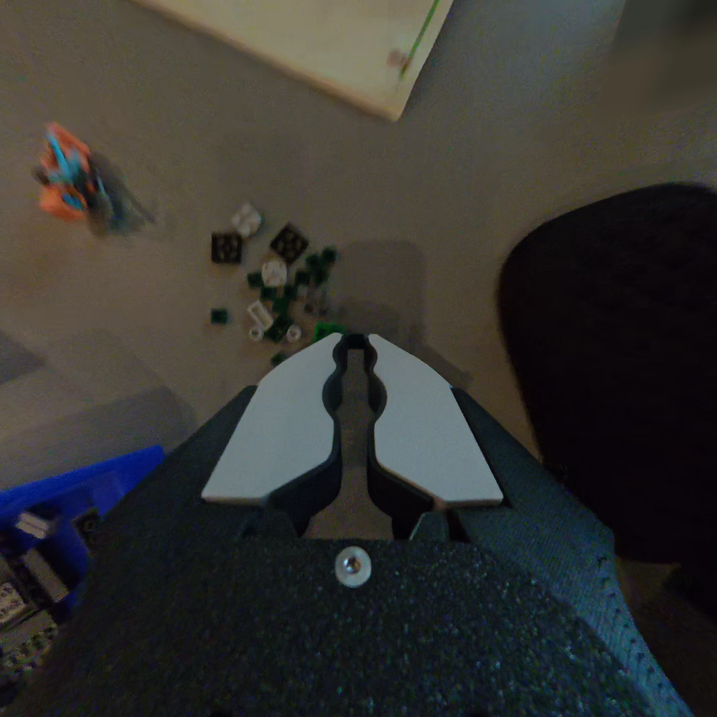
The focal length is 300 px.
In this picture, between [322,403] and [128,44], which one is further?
[128,44]

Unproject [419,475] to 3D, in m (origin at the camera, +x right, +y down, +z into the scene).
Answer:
(0.014, 0.027, 0.068)

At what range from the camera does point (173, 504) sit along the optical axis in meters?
0.061

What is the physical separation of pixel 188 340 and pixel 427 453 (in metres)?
0.156

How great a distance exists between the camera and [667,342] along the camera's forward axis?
147mm

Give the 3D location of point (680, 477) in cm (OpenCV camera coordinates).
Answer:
(15.7, 5.8, 14.7)

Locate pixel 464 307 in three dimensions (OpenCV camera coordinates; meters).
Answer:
(0.060, -0.028, 0.170)

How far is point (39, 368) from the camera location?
0.175 metres

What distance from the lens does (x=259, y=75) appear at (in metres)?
0.172

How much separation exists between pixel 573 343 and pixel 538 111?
0.131 metres

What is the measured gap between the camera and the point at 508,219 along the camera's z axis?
169 mm

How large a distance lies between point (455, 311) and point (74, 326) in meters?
0.220

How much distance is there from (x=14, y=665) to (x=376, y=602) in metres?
0.261

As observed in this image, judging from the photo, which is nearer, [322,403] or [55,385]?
[322,403]

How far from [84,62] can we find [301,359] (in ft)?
0.751

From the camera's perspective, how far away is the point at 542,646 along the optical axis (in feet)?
0.135

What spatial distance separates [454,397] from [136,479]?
0.138m

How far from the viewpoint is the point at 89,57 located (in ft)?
0.569

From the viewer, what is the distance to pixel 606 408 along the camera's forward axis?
0.487ft

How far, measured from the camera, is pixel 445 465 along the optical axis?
0.233 ft
